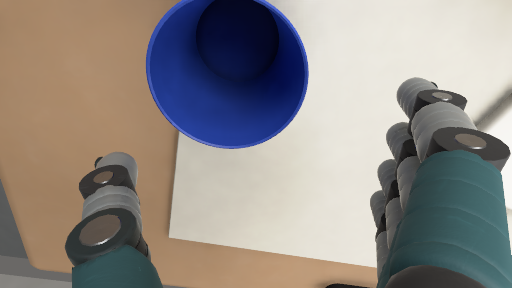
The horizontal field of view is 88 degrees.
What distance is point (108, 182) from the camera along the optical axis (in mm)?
117

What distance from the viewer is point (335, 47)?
23.6 cm

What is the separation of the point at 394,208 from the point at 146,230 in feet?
1.138

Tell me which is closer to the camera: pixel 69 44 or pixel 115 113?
pixel 69 44

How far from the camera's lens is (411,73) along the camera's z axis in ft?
0.819

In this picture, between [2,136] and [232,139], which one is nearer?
[232,139]

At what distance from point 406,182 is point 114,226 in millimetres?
108

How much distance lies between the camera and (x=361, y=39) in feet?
0.764

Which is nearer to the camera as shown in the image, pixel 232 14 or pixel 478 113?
pixel 232 14

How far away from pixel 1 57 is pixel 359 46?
1.073 feet

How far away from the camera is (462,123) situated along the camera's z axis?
81 millimetres

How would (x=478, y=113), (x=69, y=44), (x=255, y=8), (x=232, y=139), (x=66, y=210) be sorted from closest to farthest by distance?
(x=232, y=139) < (x=255, y=8) < (x=69, y=44) < (x=478, y=113) < (x=66, y=210)

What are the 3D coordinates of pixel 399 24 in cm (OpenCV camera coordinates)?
(12.2, -10.2, 22.7)

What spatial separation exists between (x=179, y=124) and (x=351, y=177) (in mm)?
232

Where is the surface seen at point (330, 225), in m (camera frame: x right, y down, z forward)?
(0.101, 0.111, 0.361)

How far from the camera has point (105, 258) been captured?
8.3 centimetres

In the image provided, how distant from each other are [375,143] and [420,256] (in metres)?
0.266

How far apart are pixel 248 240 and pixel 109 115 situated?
0.240 metres

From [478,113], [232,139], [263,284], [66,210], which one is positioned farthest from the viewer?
[263,284]

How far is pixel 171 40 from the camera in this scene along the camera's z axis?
0.521 ft

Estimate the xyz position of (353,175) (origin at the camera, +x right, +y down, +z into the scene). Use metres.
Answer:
(0.115, 0.037, 0.315)

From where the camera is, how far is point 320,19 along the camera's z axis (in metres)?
0.224

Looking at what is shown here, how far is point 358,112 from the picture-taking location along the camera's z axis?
0.271m
